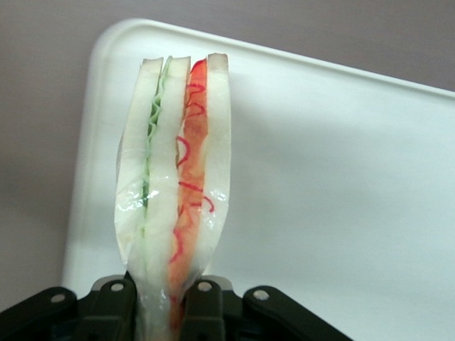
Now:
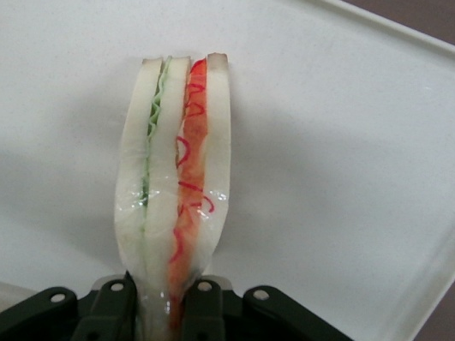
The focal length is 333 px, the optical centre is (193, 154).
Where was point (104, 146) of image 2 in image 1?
[241, 212]
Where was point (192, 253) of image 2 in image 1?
moved
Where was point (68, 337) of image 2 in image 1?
on the gripper
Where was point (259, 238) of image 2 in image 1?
[371, 276]
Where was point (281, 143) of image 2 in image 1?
[389, 198]
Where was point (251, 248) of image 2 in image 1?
[365, 285]
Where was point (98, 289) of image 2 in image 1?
on the gripper
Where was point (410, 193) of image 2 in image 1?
out of view
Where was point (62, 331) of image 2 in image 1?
on the gripper
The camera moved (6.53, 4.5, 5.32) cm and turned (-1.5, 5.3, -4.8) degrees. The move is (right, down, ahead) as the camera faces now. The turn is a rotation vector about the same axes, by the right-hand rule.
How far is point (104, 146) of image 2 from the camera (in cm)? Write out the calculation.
Match in image 1: (241, 212)
Lens distortion: small
Without the rotation = (241, 212) rotated by (1.5, -5.3, 4.8) degrees = (205, 205)
Parallax in x = 205 − 104 = 101 px
Pixels from centre = 205 − 193 = 12 px
Depth = (focal length × move right − pixels from centre × move ahead) / parallax = (333 × 6.53 − 12 × 5.32) / 101 = (2174.49 − 63.84) / 101 = 2110.65 / 101 = 20.9 cm
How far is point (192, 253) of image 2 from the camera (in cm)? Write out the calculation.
Match in image 1: it moved, so can't triangulate
Estimated depth ≈ 12.6 cm
